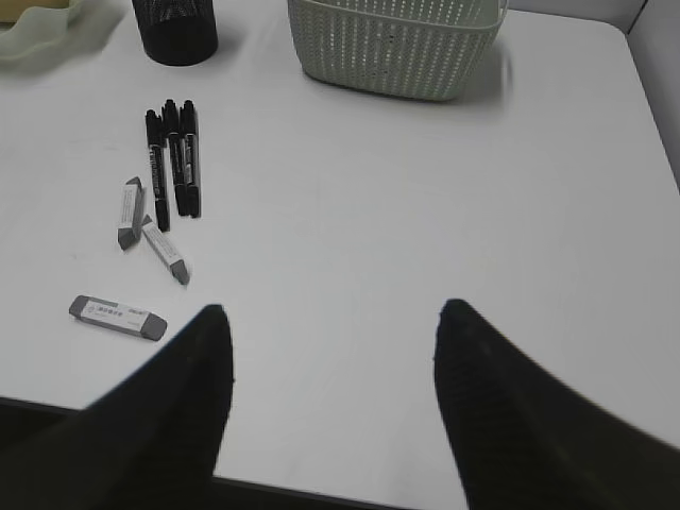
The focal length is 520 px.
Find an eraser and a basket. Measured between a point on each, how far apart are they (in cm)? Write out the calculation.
Eraser: pixel (104, 313), depth ~ 35.0 cm
Basket: pixel (407, 48), depth ~ 46.6 cm
Offset across the image ~ 30.8 cm
Depth offset = 46.6 - 35.0 = 11.6 cm
Total distance = sqrt(offset across the image**2 + depth offset**2) = sqrt(30.8**2 + 11.6**2) = 32.9 cm
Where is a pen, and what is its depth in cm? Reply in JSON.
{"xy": [154, 126], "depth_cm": 45.9}
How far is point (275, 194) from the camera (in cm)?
43.5
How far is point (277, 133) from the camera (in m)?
0.479
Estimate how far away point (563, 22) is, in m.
0.618
